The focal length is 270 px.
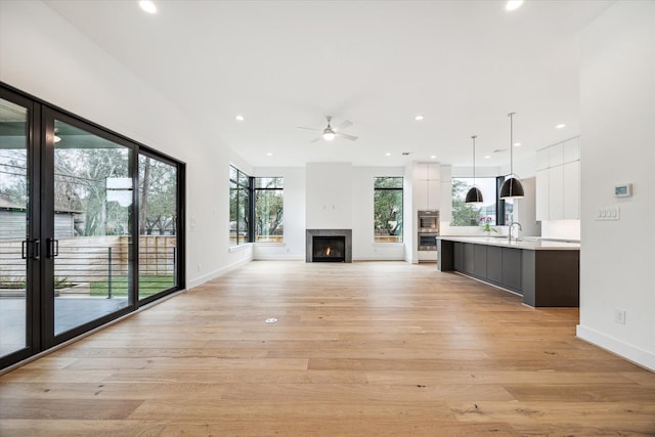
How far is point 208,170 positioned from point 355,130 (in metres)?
3.05

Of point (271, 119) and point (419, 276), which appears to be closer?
point (271, 119)

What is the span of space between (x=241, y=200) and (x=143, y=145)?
4475 mm

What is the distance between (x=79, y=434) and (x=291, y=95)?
12.7 ft

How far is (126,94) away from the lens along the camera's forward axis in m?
3.21

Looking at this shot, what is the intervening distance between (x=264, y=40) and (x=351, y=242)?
6.22 meters

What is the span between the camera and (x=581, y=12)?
2.35 meters

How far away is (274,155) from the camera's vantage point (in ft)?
23.9

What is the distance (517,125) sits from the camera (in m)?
4.98

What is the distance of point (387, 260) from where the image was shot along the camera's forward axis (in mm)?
8531

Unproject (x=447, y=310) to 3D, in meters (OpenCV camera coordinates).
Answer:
(1.56, 1.20, 3.49)

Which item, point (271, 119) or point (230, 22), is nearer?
point (230, 22)

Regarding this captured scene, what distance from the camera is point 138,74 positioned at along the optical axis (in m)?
3.33

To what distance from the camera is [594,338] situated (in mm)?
2477

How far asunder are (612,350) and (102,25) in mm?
5405

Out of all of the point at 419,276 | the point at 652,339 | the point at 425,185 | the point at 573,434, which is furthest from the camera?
the point at 425,185

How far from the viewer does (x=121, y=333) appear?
2.76 meters

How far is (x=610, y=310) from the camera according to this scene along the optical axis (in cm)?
234

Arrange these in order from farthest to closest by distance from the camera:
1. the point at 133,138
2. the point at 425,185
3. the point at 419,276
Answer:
the point at 425,185 > the point at 419,276 > the point at 133,138

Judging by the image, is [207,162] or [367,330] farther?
[207,162]

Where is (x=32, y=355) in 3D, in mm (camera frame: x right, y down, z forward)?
(-2385, 1108, 2172)

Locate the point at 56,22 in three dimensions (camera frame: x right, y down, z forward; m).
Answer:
(-2.39, -1.73, 2.37)

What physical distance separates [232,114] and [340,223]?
4566 mm
